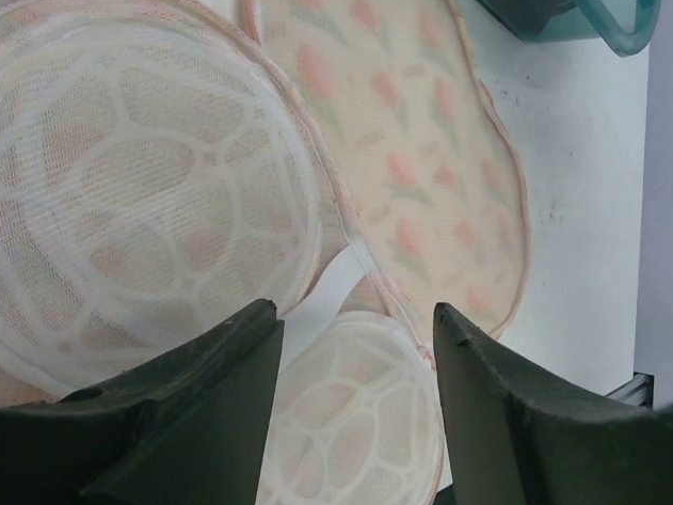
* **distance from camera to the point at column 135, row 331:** 20.8 centimeters
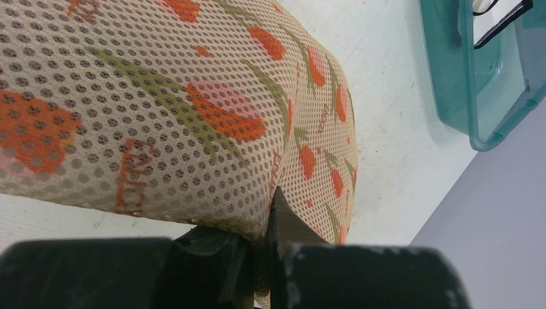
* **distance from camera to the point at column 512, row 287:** 54.4 centimeters
